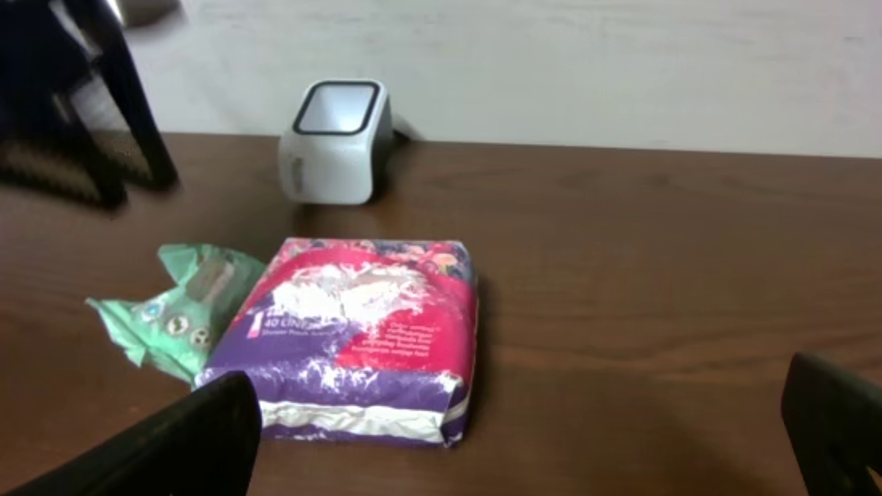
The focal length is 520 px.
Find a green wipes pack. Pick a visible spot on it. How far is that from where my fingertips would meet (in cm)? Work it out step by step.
Where the fingertips would meet: pixel (508, 412), depth ~ 9.5 cm
Green wipes pack: pixel (166, 329), depth ~ 28.9 cm
Ahead = object depth - fingertip depth = 28.9 - 9.5 = 19.4 cm
Right of the fingertips ~ -19.2 cm
Down from the fingertips ~ 2.6 cm
Straight-line distance = sqrt(ahead**2 + right**2 + down**2) = sqrt(19.4**2 + (-19.2)**2 + 2.6**2) = 27.4 cm
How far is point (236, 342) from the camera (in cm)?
26.2
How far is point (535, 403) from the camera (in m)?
0.297
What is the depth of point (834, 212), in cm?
47.8
